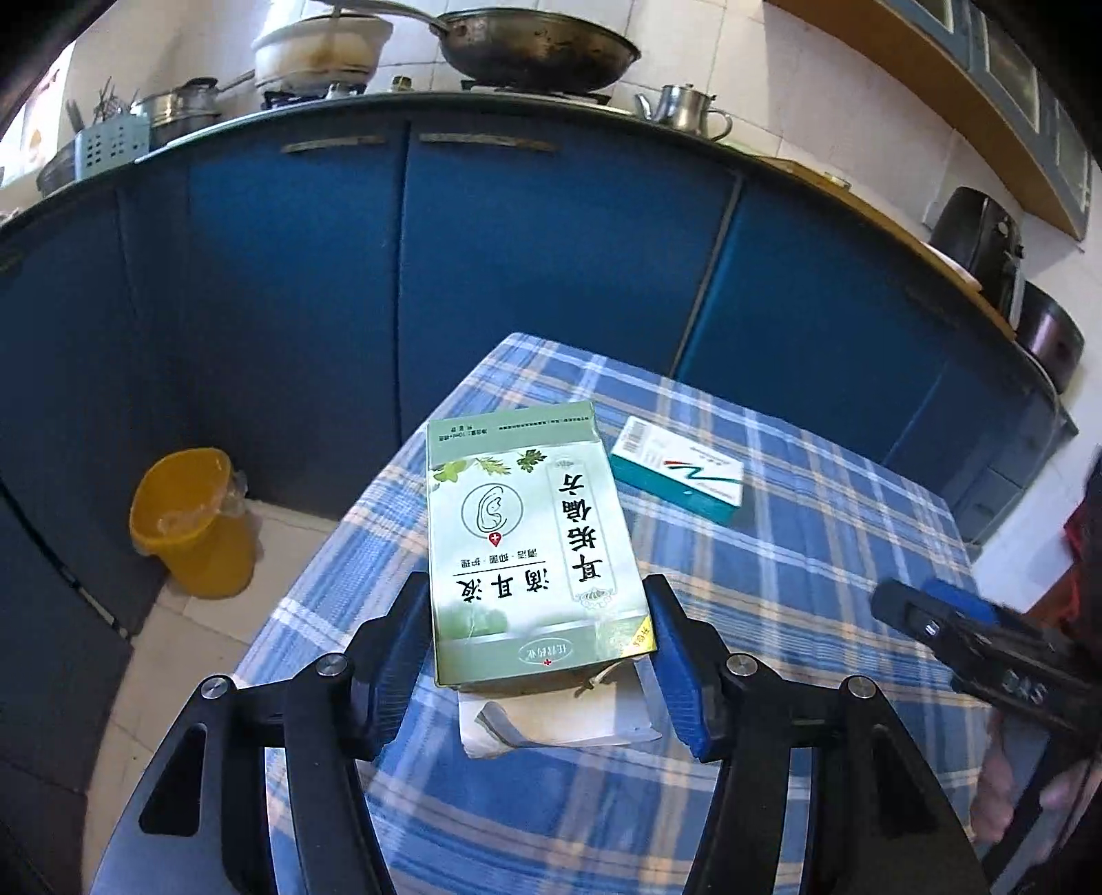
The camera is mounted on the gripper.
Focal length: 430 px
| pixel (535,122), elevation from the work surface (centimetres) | 21.3 |
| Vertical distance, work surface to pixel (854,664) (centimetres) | 0.0 |
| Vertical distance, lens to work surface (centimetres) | 18.3 |
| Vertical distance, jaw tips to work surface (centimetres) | 6.9 |
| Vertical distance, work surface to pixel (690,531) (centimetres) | 0.0 |
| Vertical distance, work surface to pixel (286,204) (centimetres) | 10.1 |
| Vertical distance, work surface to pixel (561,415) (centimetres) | 10.1 |
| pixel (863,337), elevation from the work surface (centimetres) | 8.2 |
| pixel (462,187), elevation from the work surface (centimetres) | 12.4 |
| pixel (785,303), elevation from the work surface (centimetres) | 8.0 |
